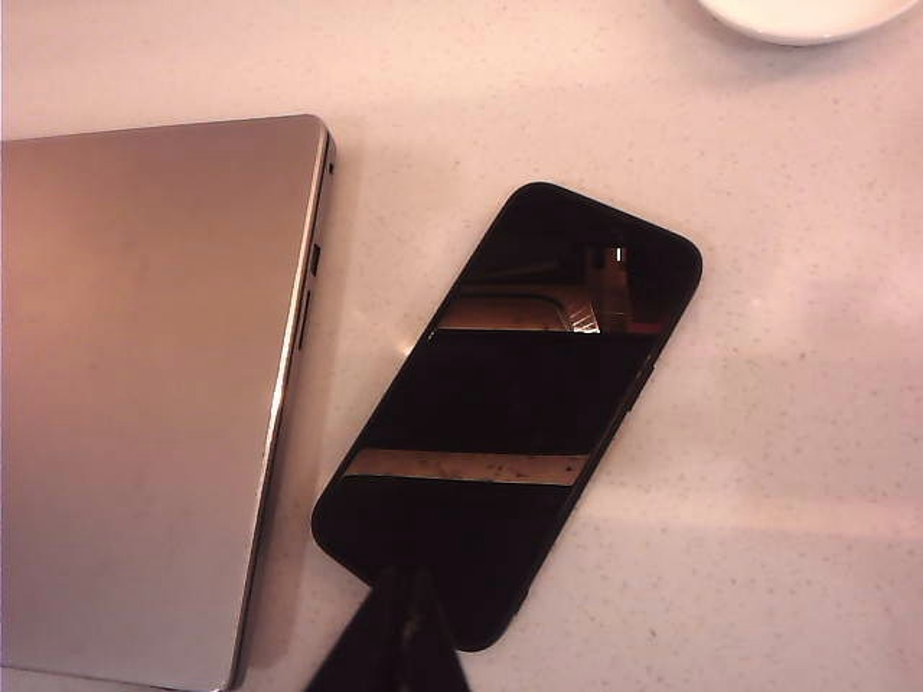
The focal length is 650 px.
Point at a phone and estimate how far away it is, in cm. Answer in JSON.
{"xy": [504, 418], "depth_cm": 23.1}
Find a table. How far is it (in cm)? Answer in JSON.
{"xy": [778, 433], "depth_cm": 21.9}
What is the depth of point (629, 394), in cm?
22.4
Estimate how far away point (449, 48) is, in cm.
30.6
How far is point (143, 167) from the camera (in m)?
0.29
